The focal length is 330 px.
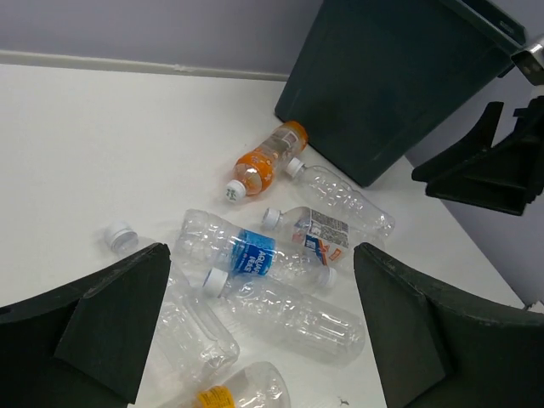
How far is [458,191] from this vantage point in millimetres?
301

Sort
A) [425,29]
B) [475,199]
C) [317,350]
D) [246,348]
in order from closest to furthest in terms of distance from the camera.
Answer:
[475,199], [246,348], [317,350], [425,29]

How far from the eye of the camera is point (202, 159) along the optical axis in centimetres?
54.3

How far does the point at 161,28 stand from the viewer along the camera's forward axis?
60.4cm

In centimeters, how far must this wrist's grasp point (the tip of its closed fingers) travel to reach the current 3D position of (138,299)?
5.6

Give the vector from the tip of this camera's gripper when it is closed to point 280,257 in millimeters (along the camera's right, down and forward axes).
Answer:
(15, 50, 297)

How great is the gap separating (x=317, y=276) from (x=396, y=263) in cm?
35.7

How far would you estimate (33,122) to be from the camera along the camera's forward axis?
17.74 inches

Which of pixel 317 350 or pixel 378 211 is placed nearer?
pixel 317 350

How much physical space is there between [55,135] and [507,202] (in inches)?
21.31

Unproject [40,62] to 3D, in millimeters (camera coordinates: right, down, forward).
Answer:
(-373, -233, 525)

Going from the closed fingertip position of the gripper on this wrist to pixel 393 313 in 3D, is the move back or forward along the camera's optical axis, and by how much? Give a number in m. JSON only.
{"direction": "back", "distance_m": 0.051}

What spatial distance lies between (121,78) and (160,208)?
0.907 ft

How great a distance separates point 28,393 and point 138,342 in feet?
0.16

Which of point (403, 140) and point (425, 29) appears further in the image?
point (403, 140)

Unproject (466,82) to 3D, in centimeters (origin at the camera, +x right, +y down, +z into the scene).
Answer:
(27.8, -18.4, 47.7)

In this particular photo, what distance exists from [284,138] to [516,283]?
2.088ft

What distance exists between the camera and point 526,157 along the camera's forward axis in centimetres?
27.6

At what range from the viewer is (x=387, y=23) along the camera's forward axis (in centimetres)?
48.9

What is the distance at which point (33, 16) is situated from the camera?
49.7cm

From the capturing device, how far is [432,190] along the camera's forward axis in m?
0.31

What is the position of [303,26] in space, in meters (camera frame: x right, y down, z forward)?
(0.066, -0.418, 0.759)

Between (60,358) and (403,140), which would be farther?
(403,140)

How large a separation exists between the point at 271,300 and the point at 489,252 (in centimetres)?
62.8

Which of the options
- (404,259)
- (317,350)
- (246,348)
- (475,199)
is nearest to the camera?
(475,199)

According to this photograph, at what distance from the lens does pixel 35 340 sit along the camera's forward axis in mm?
65

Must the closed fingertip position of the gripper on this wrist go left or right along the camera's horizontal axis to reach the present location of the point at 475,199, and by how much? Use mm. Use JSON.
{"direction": "right", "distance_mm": 187}
